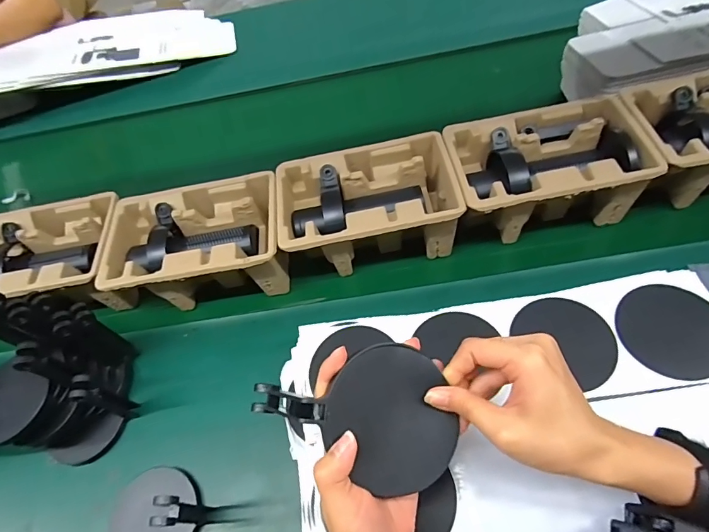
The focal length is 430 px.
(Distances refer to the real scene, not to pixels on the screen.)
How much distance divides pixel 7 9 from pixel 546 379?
50.36 inches

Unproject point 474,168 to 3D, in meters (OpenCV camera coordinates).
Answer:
(0.165, -0.133, 0.586)

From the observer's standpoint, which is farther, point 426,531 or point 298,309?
point 298,309

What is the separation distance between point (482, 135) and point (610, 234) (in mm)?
223

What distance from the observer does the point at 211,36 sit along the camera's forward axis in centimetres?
96.1

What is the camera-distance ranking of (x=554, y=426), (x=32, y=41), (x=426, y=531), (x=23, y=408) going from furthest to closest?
(x=32, y=41) > (x=23, y=408) > (x=426, y=531) > (x=554, y=426)

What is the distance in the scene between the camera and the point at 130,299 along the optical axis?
612 millimetres

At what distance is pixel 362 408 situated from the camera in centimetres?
29.4

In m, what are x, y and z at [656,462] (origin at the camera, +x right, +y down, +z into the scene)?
(0.195, 0.127, 0.277)

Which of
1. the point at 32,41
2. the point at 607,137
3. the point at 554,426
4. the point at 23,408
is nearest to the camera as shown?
the point at 554,426

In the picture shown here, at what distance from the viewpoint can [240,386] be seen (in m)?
0.53

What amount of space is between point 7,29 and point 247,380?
40.12 inches

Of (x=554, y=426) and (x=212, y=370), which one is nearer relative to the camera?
(x=554, y=426)

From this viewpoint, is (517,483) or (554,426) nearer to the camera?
(554,426)

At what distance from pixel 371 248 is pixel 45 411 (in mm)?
432

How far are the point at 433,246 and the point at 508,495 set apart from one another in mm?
297

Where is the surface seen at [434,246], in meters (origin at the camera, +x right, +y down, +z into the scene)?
(0.105, -0.025, 0.561)

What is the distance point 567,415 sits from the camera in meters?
0.27

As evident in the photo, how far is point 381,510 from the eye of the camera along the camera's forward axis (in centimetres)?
28.0

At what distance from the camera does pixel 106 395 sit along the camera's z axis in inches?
19.24

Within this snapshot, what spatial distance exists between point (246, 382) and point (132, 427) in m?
0.15

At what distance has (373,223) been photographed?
504mm

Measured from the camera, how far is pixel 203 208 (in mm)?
593
